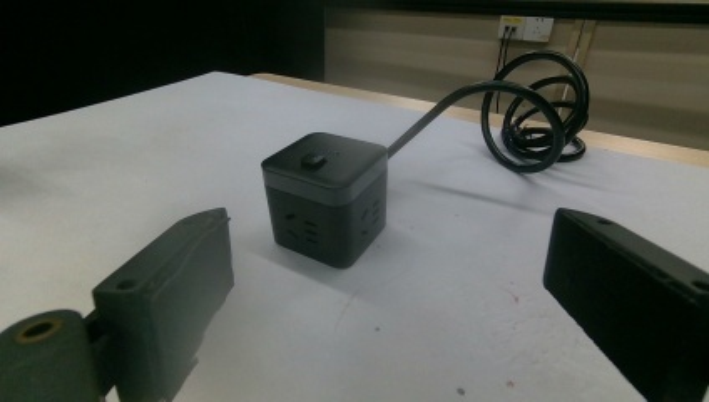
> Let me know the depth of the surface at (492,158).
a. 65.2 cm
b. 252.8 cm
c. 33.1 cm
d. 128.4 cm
c
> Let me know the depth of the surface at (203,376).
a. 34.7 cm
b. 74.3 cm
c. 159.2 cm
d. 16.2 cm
d
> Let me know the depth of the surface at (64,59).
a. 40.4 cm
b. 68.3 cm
b
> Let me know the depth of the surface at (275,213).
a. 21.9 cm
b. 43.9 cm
a
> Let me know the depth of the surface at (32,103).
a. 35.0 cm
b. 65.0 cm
b
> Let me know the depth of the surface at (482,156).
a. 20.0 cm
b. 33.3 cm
b
